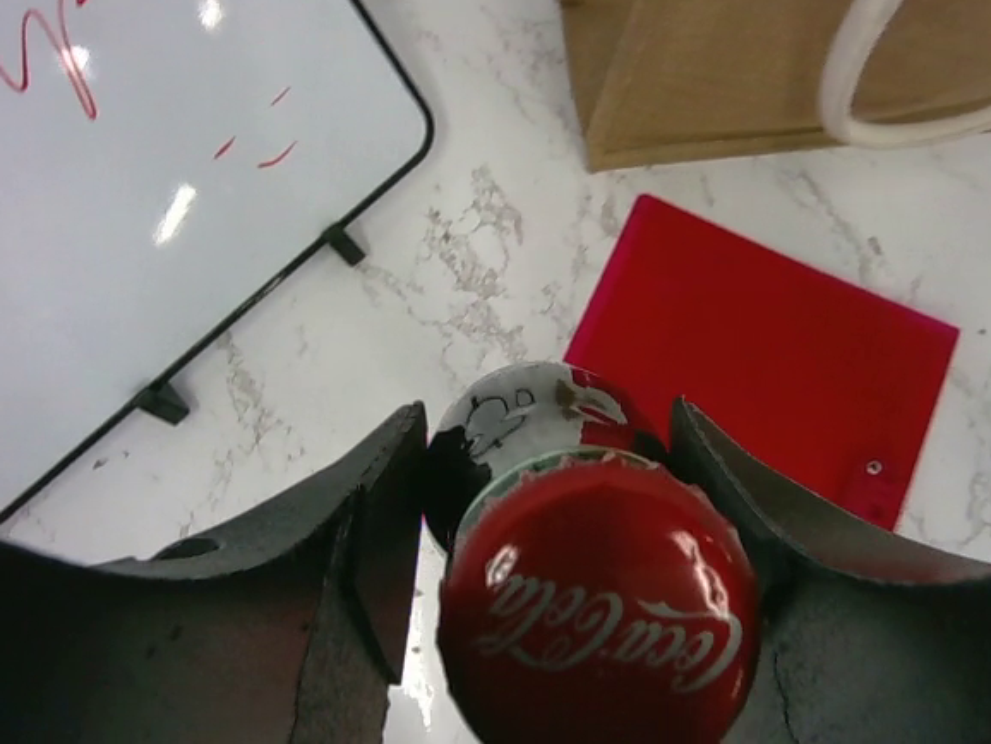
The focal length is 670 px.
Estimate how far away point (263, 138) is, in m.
0.364
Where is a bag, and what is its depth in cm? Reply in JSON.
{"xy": [722, 36], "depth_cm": 34.3}
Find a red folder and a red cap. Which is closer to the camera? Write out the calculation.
Red folder: at (820, 374), depth ~ 44.7 cm
Red cap: at (600, 616), depth ~ 7.7 cm
Compare the depths: 7.7 < 44.7
Answer: red cap
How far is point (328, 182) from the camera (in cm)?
39.8
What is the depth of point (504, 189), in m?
0.458
